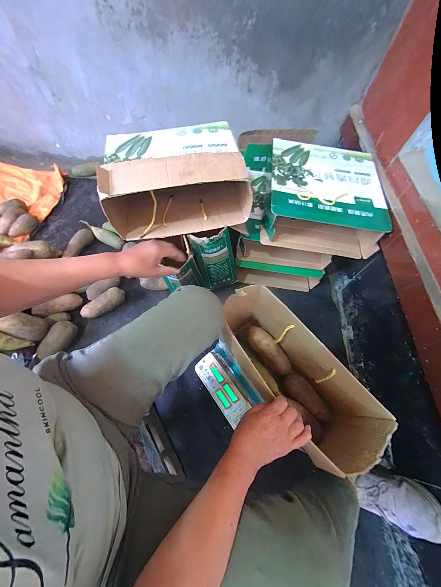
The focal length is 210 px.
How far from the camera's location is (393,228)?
580 millimetres

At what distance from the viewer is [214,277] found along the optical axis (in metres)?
0.769

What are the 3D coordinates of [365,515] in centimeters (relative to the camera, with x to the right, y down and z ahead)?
(39.5, 60.7, 57.2)

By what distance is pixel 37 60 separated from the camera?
2.636ft

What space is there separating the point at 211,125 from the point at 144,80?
59.6 centimetres

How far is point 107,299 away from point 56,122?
96.1 cm

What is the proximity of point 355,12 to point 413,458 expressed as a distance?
1.319m

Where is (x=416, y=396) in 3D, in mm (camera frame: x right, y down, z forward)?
(472, 250, 506)

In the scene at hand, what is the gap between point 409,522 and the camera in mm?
443

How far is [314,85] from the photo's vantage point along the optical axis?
84.6 cm

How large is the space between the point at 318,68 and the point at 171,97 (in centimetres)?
60.7

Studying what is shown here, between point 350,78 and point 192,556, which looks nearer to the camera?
point 192,556

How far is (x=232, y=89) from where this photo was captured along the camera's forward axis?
881 millimetres

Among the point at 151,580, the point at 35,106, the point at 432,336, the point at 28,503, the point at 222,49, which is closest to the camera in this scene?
the point at 28,503

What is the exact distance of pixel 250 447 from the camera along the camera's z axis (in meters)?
0.332

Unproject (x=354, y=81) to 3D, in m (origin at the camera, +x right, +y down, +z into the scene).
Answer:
(0.516, -0.820, 0.812)

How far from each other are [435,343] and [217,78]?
1.167m

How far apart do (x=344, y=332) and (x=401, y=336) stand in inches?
9.55

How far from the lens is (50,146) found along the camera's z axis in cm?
110.3

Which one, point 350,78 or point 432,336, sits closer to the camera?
point 432,336

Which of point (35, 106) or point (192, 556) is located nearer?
point (192, 556)

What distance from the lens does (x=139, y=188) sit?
1.551ft

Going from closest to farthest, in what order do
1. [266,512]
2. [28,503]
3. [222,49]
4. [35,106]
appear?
[28,503]
[266,512]
[222,49]
[35,106]
